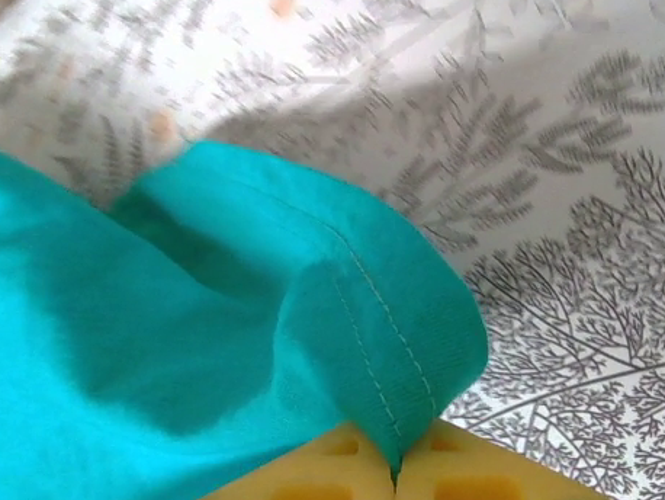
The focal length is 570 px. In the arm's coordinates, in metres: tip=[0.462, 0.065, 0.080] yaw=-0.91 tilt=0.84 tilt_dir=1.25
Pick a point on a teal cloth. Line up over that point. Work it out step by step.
Teal cloth: at (125, 358)
Going straight down, the gripper lands at: (525, 413)
Gap right in the picture ≈ -0.118 m
Gap up in the picture ≈ 0.017 m
Picture right, in the arm's axes = (cos(yaw), sin(yaw)) = (cos(-0.91), sin(-0.91)) = (0.614, -0.790)
Picture up, in the arm's axes = (-sin(yaw), cos(yaw)) = (0.790, 0.614)
Move = gap right × picture right + gap up × picture up = -0.118 × (0.614, -0.790) + 0.017 × (0.790, 0.614) = (-0.059, 0.104) m
Goal = tip + move = (0.462, 0.065) + (-0.059, 0.104) = (0.403, 0.169) m
Distance to move = √((-0.059)² + 0.104²) = 0.120 m
Lined up before moving (within 0.02 m)? 0.120 ≥ 0.02, so no
